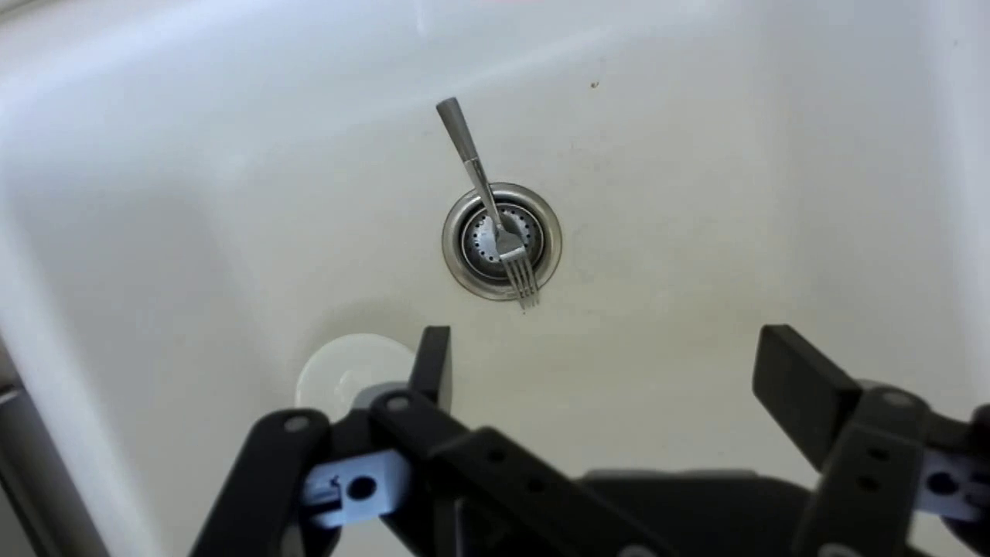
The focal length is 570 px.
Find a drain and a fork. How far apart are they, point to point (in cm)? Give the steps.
Drain: pixel (527, 215), depth ~ 53.1 cm
Fork: pixel (510, 246), depth ~ 54.0 cm
Offset across the image ~ 3.3 cm
Depth offset = 54.0 - 53.1 = 0.9 cm
Distance = sqrt(offset across the image**2 + depth offset**2) = sqrt(3.3**2 + 0.9**2) = 3.4 cm
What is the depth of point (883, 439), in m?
0.096
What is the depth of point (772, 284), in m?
0.508
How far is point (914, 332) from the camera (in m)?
0.377
